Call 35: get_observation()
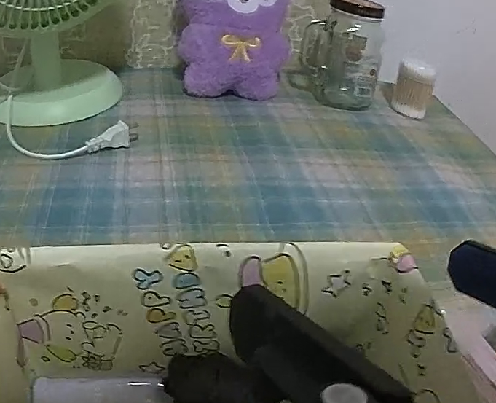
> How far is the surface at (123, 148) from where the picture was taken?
~42.1 cm
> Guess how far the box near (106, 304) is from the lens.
~17.7 cm
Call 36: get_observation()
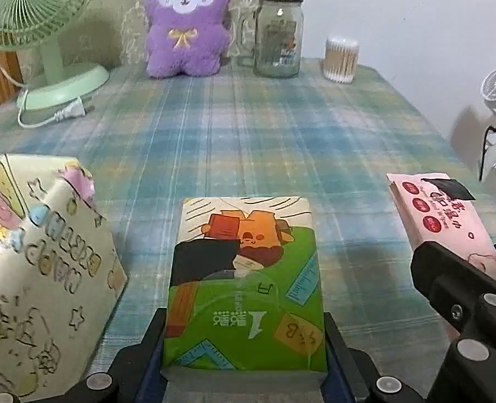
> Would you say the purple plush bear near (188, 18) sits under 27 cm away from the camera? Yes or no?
no
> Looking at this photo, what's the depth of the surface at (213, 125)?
~38.2 cm
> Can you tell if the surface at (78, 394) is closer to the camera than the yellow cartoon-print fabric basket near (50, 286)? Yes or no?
yes
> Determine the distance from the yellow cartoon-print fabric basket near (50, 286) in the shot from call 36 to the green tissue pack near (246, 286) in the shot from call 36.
~8.9 cm
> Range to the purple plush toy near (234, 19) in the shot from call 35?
~49.6 cm
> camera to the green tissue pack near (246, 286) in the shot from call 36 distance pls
~10.5 cm
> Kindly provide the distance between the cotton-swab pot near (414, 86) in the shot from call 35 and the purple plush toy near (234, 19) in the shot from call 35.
~25.7 cm
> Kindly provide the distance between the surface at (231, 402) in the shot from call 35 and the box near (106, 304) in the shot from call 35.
~6.7 cm
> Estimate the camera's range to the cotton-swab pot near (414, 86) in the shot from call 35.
~57.0 cm
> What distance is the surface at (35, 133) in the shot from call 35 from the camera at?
~42.6 cm
